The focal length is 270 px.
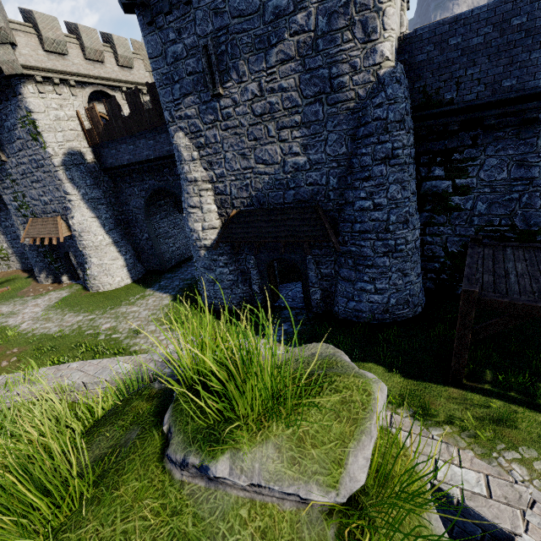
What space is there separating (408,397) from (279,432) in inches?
311

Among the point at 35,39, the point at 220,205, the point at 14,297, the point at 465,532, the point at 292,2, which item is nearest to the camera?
the point at 465,532

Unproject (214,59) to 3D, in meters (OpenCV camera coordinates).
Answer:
(-2.19, -8.20, 10.52)

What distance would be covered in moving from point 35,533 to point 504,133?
1361cm

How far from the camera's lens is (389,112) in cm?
877

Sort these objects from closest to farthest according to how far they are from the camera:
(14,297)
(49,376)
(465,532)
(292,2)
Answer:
(465,532) → (49,376) → (292,2) → (14,297)

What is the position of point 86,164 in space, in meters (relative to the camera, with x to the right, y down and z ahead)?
(-13.02, -7.51, 19.16)

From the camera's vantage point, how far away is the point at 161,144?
16.8 metres

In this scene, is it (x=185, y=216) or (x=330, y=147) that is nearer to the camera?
(x=330, y=147)

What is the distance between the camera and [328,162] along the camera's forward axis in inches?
412

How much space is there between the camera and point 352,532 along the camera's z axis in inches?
72.8

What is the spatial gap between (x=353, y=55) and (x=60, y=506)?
11.9 meters

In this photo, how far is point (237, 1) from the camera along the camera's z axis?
947 cm

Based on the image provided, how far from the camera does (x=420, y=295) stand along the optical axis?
36.9 ft

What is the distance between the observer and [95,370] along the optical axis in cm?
436

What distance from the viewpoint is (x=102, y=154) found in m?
19.3

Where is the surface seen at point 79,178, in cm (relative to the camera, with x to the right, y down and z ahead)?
(-1316, -633, 1867)

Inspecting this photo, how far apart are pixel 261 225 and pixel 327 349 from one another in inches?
374

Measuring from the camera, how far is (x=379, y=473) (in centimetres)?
204

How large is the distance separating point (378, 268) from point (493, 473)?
28.9 ft

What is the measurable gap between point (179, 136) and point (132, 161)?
7.78m

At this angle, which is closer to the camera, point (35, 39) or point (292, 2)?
point (292, 2)

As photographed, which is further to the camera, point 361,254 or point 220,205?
point 220,205
